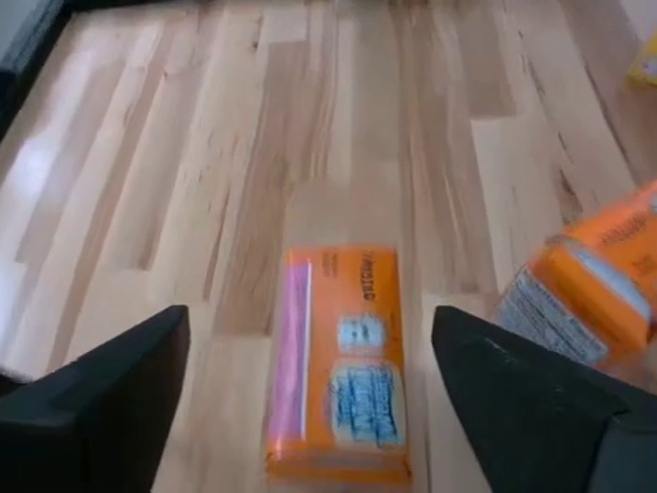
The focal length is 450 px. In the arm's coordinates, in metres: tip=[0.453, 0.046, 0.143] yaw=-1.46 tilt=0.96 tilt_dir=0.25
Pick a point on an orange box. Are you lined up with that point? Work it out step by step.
Orange box: pixel (338, 419)
Going straight down, the gripper lands at: (326, 358)
Gap right in the picture: about 0.002 m
Gap up in the picture: about -0.016 m
Picture right, in the arm's axes = (cos(yaw), sin(yaw)) = (cos(-1.46), sin(-1.46)) = (0.111, -0.994)
Picture up, in the arm's axes = (-sin(yaw), cos(yaw)) = (0.994, 0.111)
Move = gap right * picture right + gap up * picture up = 0.002 * (0.111, -0.994) + (-0.016) * (0.994, 0.111) = (-0.016, -0.004) m
Goal = tip + move = (0.453, 0.046) + (-0.016, -0.004) = (0.437, 0.042) m
Length of the move = sqrt((-0.016)^2 + (-0.004)^2) = 0.016 m
Lined up (within 0.02 m)? 0.016 < 0.02, so yes
